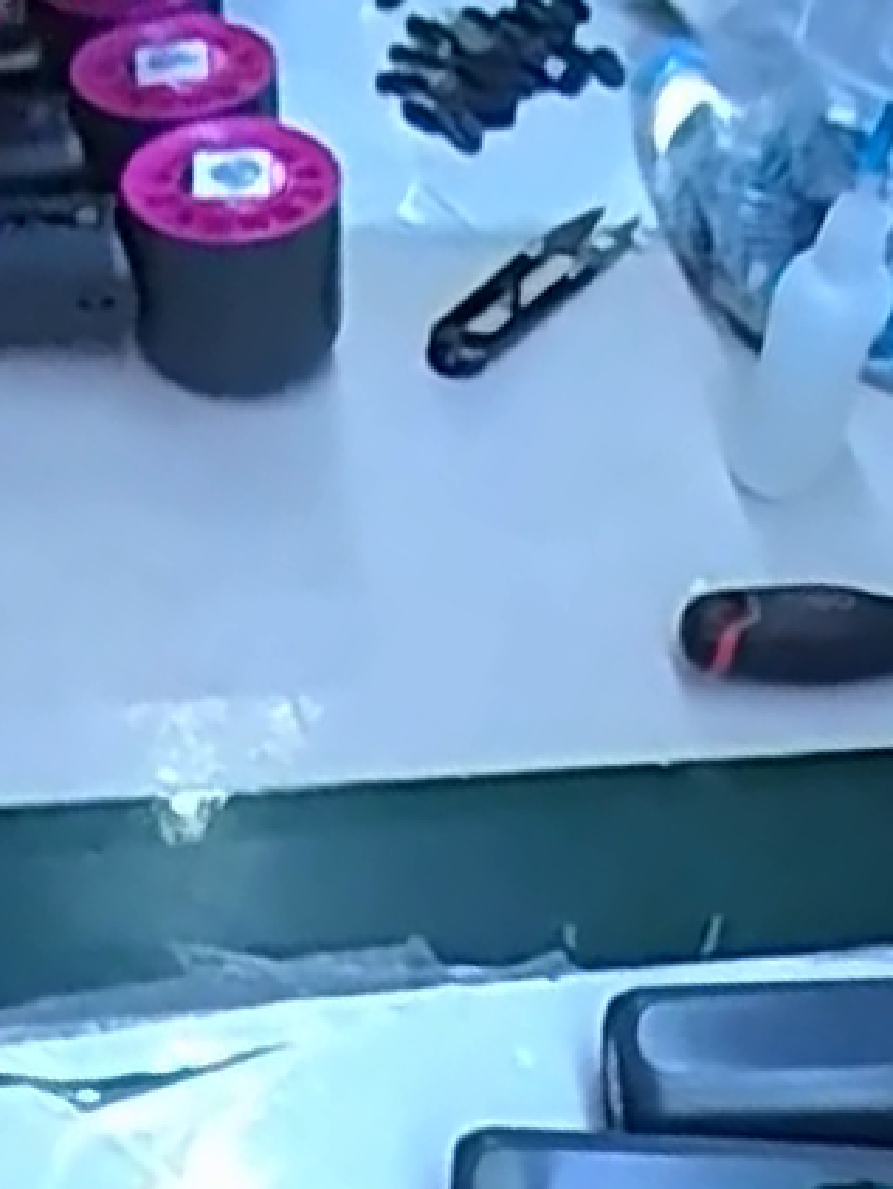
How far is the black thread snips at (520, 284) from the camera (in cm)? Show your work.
Edge pixels: (435, 374), (632, 217)
True size ≈ 7.3 cm
Apparent size = sqrt((632 - 435)^2 + (374 - 217)^2) = 252 px
Focal length ≈ 2110 px
Depth = focal length * true size / apparent size = 2110 * 7.3 / 252 = 61.1 cm
